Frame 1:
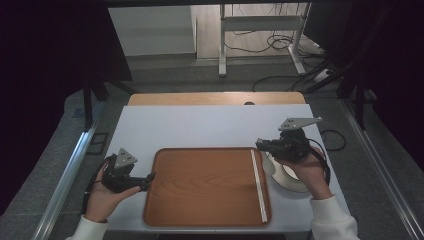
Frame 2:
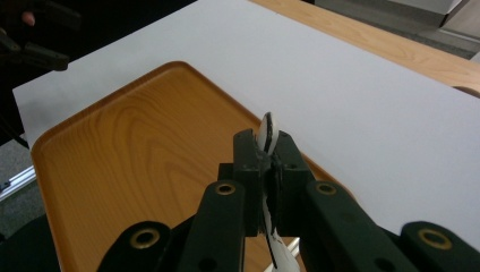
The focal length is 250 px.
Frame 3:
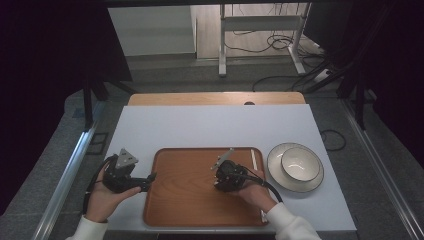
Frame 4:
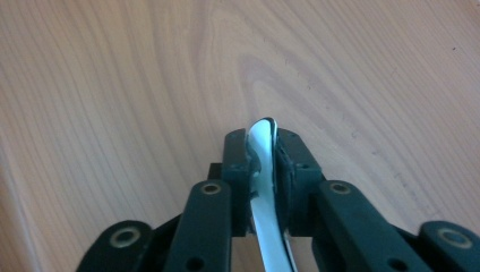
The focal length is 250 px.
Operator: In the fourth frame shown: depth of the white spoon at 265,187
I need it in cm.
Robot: 8.4
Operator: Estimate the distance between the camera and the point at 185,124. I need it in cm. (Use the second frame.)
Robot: 34.7
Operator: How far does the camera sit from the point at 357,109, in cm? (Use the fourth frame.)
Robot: 11.4
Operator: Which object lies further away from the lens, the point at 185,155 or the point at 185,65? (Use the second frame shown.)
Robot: point at 185,65
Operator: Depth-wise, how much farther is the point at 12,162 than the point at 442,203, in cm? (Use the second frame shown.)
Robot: 101.0
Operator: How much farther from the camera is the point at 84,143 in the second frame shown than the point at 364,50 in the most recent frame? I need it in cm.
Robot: 23.3
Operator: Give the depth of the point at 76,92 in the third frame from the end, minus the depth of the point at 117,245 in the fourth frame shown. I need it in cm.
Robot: 38.2
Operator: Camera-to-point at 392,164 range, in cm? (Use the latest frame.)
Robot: 10.8
